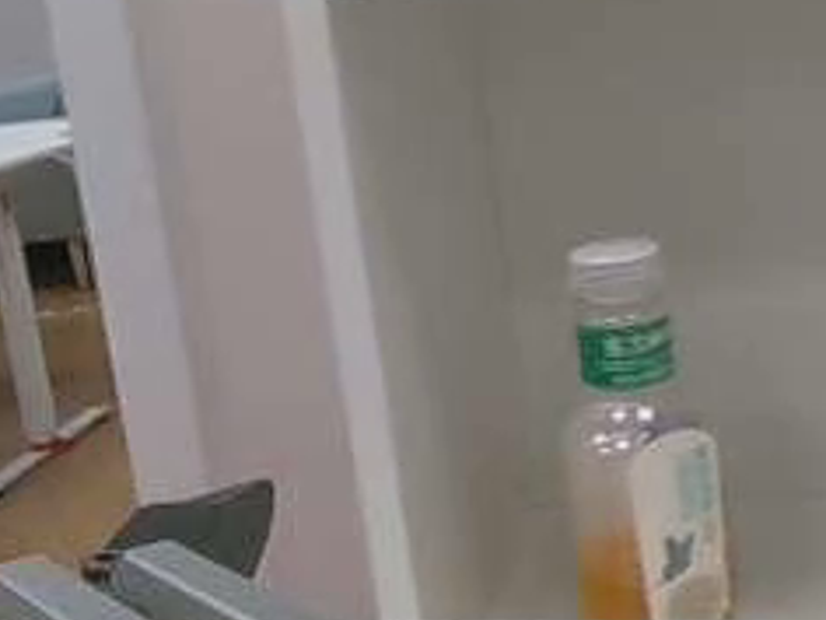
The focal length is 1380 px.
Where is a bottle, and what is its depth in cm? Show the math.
Location: (642, 460)
Opposite edges: (566, 439), (699, 427)
Size in pixels = sqrt((699 - 566)**2 + (439 - 427)**2) = 134 px
True size ~ 5.7 cm
Depth = focal length * true size / size in pixels = 1380 * 5.7 / 134 = 58.7 cm
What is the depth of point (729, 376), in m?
0.790
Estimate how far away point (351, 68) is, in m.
0.565
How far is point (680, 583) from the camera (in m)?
0.578
